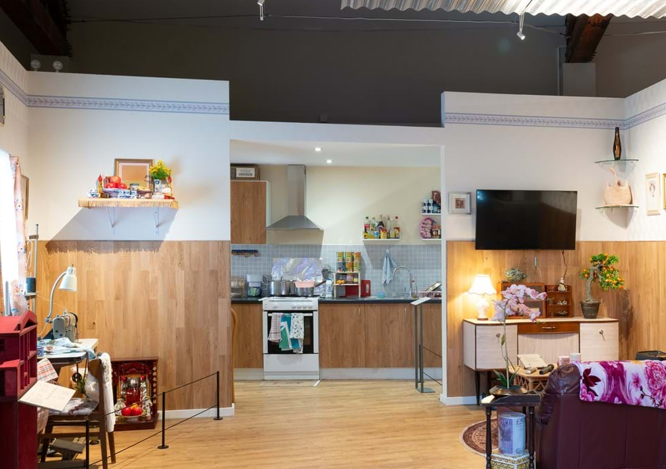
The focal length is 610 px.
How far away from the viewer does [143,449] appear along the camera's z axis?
4.82m

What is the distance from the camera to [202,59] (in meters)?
7.97

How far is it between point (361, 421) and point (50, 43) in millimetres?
5193

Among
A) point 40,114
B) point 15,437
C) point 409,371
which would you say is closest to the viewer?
point 15,437

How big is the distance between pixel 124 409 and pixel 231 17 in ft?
16.1

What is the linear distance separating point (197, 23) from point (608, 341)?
6063mm

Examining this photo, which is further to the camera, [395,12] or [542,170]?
[395,12]

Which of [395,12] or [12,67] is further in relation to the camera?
[395,12]

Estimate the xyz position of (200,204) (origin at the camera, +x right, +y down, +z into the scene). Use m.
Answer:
(-1.23, -0.27, 5.85)

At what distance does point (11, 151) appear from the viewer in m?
5.10

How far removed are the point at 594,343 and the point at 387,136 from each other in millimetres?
2902

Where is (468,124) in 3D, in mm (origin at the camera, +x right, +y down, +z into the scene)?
(1390, -1116, 6281)

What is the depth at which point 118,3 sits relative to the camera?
758cm

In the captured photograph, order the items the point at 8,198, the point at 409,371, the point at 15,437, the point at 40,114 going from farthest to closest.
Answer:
the point at 409,371, the point at 40,114, the point at 8,198, the point at 15,437

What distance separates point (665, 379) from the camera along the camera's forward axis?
3265 mm

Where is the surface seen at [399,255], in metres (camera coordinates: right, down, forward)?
(0.91, 0.29, 8.33)

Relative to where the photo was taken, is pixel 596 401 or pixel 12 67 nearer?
pixel 596 401

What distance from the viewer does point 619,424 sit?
325 centimetres

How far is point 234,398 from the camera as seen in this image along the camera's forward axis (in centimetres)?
643

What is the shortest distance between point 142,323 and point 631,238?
4.87 m

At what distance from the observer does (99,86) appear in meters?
5.79

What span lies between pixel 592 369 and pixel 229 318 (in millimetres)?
3502

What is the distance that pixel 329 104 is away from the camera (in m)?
8.16
